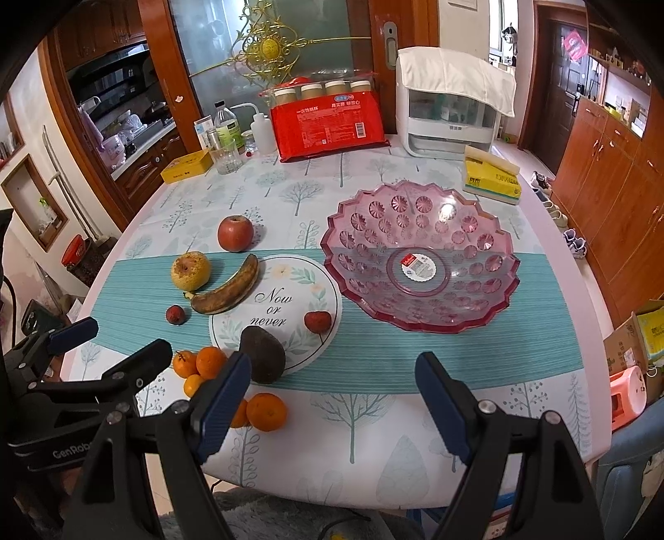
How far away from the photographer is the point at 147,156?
1199 millimetres

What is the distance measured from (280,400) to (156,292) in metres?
0.34

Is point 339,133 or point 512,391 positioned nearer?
point 512,391

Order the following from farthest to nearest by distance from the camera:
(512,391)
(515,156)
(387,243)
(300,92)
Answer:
(515,156) → (300,92) → (387,243) → (512,391)

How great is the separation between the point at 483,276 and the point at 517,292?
0.08 meters

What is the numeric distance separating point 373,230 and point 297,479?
362 millimetres

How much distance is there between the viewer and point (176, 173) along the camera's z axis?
0.65 meters

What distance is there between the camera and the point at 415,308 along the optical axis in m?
0.31

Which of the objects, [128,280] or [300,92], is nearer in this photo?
[128,280]

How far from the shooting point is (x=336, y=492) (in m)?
0.21

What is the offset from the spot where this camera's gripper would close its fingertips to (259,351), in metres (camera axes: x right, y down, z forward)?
(-0.085, 0.038, 0.146)

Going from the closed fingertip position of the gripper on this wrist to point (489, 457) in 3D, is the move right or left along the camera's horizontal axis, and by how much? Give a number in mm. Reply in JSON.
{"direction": "right", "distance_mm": 45}

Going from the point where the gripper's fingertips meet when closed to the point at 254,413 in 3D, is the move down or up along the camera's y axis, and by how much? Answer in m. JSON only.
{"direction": "down", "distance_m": 0.102}

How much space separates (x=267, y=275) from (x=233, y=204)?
24.9cm

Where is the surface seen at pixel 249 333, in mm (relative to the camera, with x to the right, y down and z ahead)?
(-103, 58, 298)

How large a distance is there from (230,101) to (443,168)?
70.2cm

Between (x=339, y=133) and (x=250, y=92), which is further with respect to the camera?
(x=250, y=92)

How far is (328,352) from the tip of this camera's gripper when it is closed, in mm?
190

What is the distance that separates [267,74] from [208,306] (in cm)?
70.8

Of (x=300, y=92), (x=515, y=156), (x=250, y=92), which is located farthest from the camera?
(x=515, y=156)

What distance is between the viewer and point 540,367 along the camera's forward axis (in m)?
0.25

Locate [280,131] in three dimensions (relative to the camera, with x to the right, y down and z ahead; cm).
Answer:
(-13.2, -38.8, 54.5)

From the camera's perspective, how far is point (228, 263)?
0.42m

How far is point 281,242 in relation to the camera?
0.43m

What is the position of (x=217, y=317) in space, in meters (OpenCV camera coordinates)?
(-0.176, 0.049, 0.358)

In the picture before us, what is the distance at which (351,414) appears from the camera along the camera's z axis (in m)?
0.27

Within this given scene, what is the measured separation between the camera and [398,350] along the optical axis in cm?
30.4
